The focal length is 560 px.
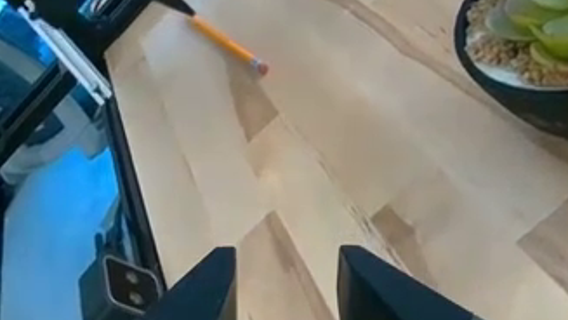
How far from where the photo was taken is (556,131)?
235 mm

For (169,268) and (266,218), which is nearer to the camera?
(266,218)

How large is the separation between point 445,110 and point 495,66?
8.4 centimetres

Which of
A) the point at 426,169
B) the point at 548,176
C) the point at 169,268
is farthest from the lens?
the point at 169,268

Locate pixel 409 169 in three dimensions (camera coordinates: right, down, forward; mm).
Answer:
(66, 5, 306)

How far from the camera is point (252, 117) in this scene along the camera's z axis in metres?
0.421

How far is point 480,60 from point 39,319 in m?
2.309

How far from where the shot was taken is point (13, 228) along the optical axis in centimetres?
281.6

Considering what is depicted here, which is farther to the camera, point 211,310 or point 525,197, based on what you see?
point 525,197

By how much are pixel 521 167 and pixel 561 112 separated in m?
0.055

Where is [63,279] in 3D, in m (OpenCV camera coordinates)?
(-0.901, 0.485, 2.214)

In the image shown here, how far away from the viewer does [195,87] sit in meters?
0.499

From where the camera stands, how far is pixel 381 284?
88 millimetres

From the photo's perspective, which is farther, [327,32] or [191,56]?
[191,56]

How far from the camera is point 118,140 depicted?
544 millimetres

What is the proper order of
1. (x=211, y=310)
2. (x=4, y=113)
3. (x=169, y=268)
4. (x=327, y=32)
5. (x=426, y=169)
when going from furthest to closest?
(x=4, y=113) > (x=327, y=32) > (x=169, y=268) > (x=426, y=169) > (x=211, y=310)

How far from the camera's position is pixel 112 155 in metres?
0.537

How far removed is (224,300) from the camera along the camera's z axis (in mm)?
80

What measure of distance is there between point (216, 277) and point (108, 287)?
26.1 centimetres

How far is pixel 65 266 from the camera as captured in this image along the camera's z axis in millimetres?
2256

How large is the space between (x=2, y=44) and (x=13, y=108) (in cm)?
87.0

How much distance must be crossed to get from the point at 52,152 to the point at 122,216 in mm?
1040

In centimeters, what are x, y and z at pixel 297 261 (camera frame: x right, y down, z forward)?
(0.7, 5.8, 31.9)
